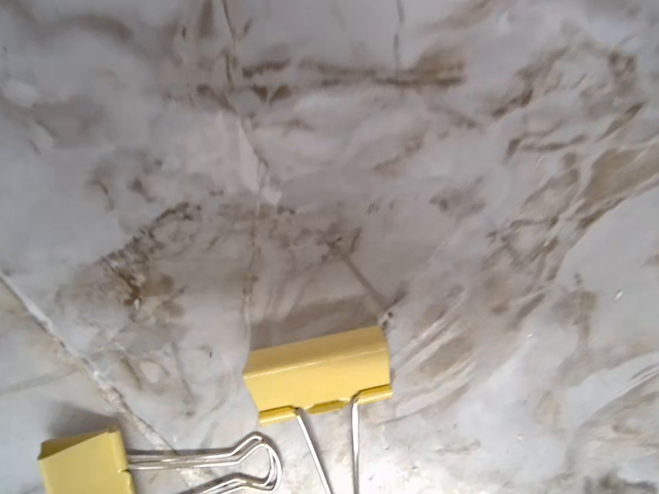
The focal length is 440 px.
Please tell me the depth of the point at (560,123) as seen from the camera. about 16.7 centimetres
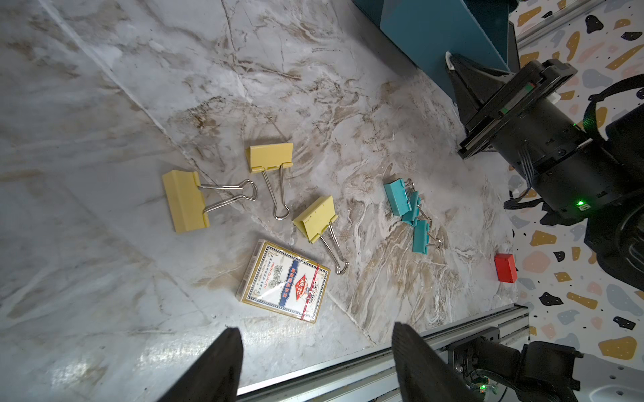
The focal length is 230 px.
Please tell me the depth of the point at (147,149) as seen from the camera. about 19.5 centimetres
